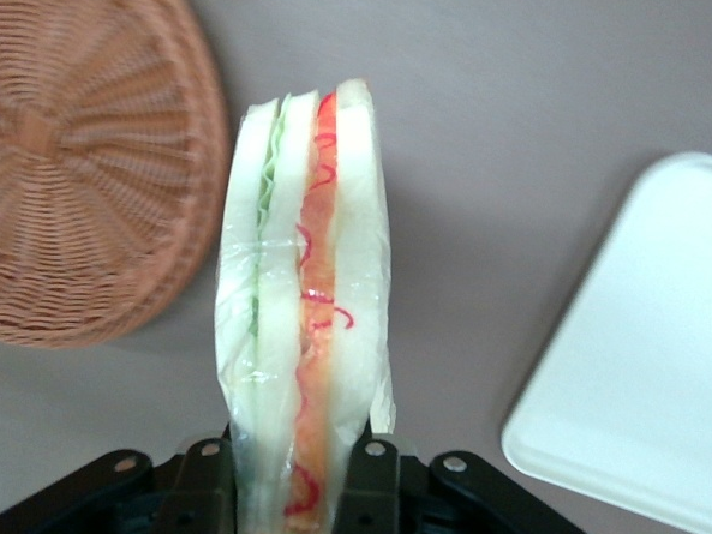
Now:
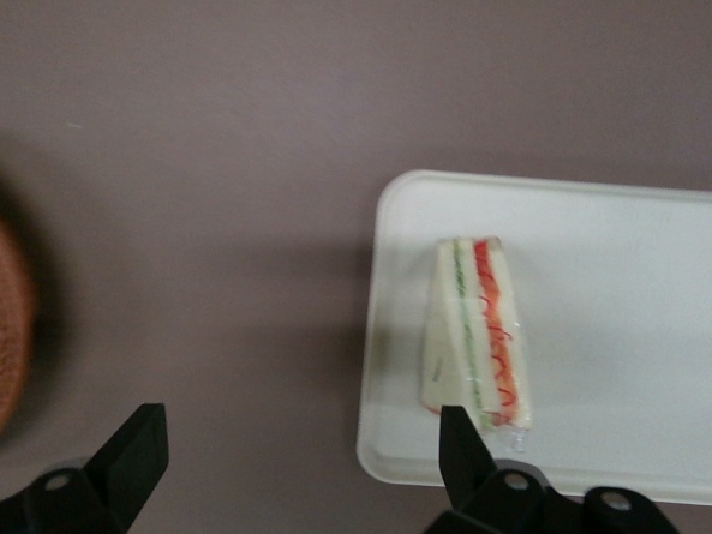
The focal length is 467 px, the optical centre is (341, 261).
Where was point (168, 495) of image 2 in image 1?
hidden
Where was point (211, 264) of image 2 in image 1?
[418, 198]
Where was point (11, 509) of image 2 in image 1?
on the gripper
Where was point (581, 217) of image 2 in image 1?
out of view
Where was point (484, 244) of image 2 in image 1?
out of view
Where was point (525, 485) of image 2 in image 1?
on the gripper
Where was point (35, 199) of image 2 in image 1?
[244, 70]
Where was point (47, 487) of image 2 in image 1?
on the gripper
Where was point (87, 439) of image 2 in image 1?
hidden
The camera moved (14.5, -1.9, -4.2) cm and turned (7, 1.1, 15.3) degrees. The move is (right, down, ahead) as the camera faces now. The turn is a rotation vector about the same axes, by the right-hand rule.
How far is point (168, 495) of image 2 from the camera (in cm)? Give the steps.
Same point in image 1: hidden, so can't triangulate
Depth ~ 41.8 cm
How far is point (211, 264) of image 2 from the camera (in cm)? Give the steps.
Same point in image 1: (418, 198)
Lens distortion: small
Without the rotation = (418, 198) rotated by (-7, -1.1, -15.3) degrees = (397, 238)
Disparity in x = 397 - 211 = 186 px
Pixels from centre = 397 - 341 = 56 px
Depth = (focal length * move right - pixels from centre * move ahead) / disparity = (467 * 14.5 - 56 * (-4.2)) / 186 = (6771.5 - (-235.2)) / 186 = 7006.7 / 186 = 37.7 cm
